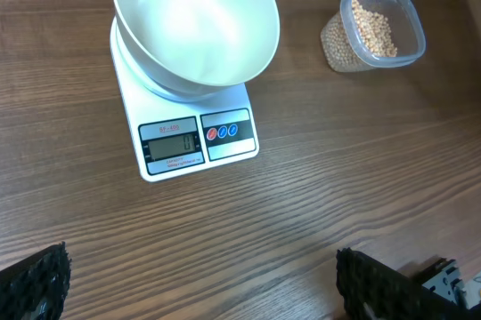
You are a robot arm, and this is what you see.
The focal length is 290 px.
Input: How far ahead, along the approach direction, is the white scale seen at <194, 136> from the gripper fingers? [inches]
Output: Close to 9.3 in.
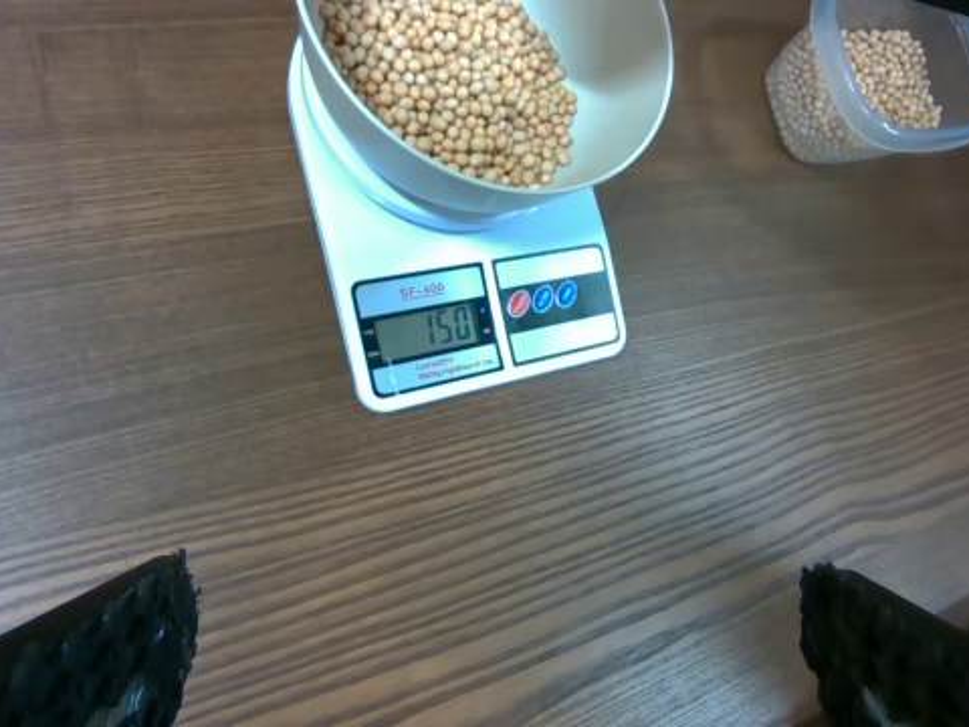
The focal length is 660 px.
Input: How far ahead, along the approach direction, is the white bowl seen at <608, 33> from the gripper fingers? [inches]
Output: Close to 11.4 in.
